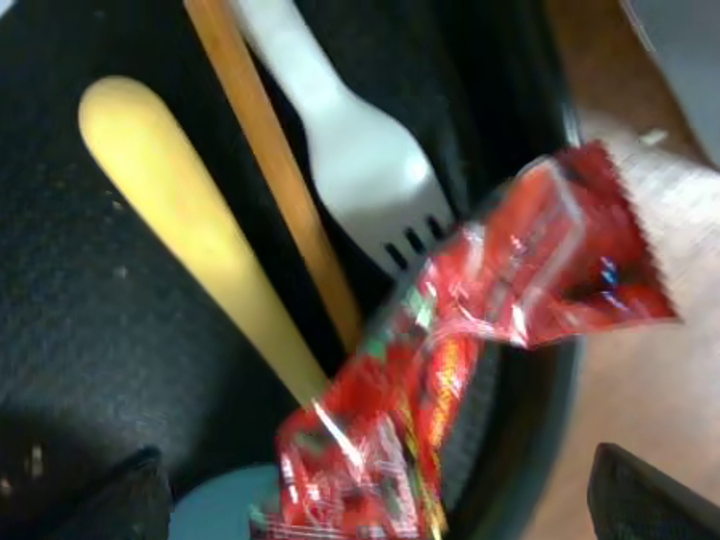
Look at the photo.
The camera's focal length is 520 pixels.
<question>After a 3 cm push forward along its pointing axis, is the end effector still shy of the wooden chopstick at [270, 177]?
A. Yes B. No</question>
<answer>A</answer>
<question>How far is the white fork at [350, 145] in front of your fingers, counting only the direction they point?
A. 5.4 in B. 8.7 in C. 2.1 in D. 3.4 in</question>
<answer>C</answer>
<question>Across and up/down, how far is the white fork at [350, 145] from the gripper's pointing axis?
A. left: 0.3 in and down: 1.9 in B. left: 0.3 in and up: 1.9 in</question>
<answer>B</answer>
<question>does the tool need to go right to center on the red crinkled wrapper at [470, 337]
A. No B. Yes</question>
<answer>B</answer>
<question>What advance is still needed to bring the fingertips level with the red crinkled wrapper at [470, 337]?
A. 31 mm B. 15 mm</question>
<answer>A</answer>
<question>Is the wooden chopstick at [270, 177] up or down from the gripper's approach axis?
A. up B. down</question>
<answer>A</answer>
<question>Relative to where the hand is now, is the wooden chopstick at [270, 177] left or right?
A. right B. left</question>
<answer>B</answer>
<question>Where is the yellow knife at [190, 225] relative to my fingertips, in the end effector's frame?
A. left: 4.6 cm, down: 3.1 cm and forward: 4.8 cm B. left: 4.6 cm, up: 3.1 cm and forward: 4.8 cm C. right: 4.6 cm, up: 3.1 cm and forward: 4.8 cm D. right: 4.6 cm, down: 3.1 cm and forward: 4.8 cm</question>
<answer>B</answer>
